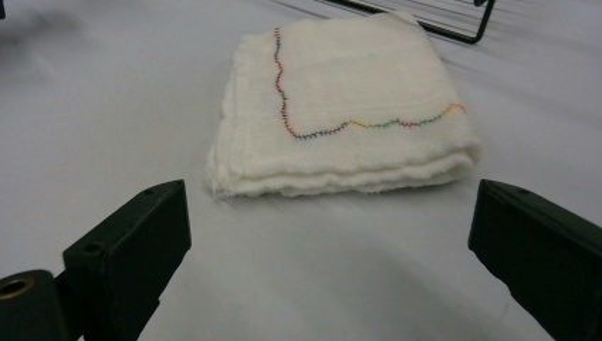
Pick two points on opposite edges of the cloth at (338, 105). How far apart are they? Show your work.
Actual span ≈ 13.3 cm
Opposite edges: (222, 115), (457, 96)
Span in the image = √((457 − 222)² + (115 − 96)²) = 236 px
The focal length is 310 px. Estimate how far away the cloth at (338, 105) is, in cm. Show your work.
Depth = focal length × actual span / span in the image = 310 × 13.3 / 236 = 17.5 cm
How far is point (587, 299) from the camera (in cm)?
6.1
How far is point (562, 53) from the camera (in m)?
0.197
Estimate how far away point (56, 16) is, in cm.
35.2
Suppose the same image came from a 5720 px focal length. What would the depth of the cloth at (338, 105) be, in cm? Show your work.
Depth = focal length × actual span / span in the image = 5720 × 13.3 / 236 = 322.4 cm
